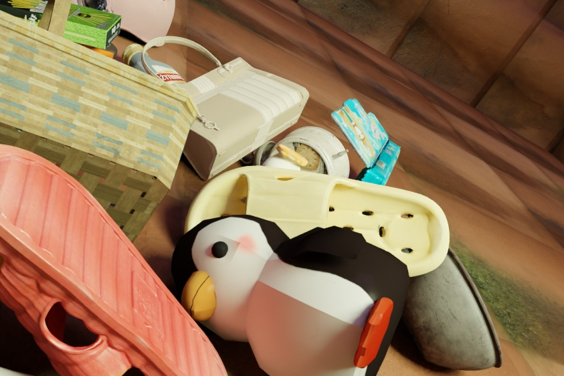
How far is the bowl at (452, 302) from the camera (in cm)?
65.1
